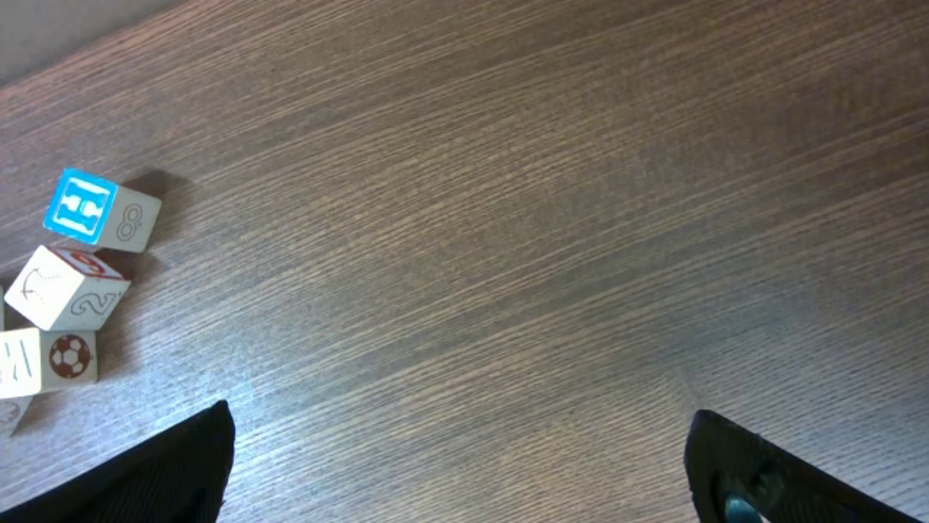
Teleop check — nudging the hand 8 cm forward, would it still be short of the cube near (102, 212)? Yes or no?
Yes
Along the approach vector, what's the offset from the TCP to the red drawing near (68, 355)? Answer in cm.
11.1 cm from the fingertips.
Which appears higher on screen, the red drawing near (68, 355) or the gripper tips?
The red drawing near (68, 355) is higher in the camera image.
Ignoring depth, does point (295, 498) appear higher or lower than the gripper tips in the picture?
Point (295, 498) is lower in the picture.
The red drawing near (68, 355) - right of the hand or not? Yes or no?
No
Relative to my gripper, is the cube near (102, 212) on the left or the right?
Left!
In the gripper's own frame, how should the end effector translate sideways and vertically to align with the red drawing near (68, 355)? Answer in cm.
Move the gripper 18.8 cm to the left and 6.3 cm down.
